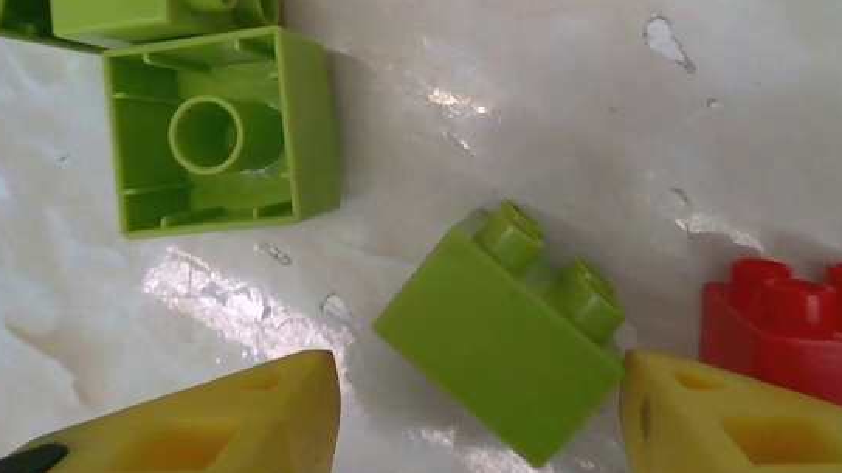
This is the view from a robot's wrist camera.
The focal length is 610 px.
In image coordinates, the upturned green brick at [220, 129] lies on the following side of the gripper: left.
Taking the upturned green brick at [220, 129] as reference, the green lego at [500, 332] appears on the right side in the photo.
